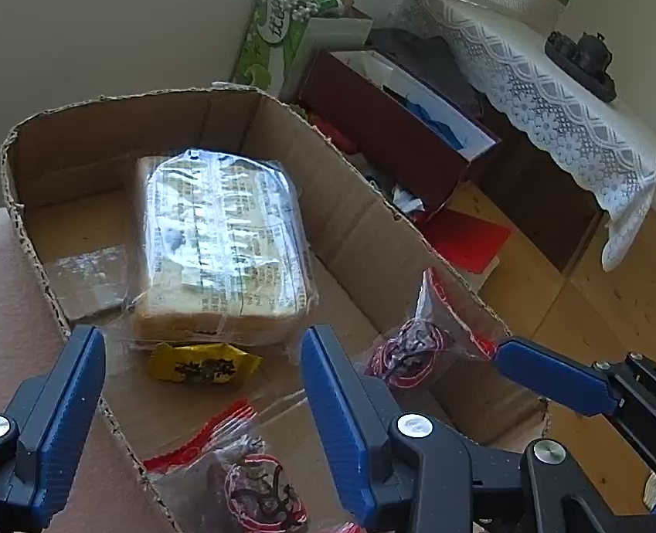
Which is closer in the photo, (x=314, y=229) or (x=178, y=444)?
(x=178, y=444)

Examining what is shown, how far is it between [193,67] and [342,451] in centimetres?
76.2

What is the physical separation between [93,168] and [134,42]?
47.4cm

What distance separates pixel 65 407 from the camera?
3.12 inches

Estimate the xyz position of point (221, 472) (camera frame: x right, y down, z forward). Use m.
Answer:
(-0.034, 0.075, 0.158)

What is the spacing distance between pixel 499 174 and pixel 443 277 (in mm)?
1213

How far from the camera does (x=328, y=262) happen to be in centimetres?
28.9

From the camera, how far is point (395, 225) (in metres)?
0.25

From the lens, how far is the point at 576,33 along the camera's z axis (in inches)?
69.52

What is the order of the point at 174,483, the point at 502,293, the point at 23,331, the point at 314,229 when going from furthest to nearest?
the point at 502,293
the point at 314,229
the point at 23,331
the point at 174,483

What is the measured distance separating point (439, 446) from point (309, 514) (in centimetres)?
13.2

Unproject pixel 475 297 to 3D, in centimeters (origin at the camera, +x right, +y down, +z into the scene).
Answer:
(7.6, 1.6, 23.5)

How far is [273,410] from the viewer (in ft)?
0.70

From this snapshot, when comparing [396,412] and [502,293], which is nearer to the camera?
[396,412]

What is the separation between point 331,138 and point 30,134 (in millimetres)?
610

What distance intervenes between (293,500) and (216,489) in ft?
0.09

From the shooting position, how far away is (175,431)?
192 mm

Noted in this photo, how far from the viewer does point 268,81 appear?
0.76 m

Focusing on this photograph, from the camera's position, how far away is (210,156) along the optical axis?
0.25 meters

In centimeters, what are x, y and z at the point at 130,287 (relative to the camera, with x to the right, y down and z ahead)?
(-8.7, 1.1, 19.8)

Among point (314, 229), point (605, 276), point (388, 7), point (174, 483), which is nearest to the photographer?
point (174, 483)

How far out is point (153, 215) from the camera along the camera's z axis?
0.684ft
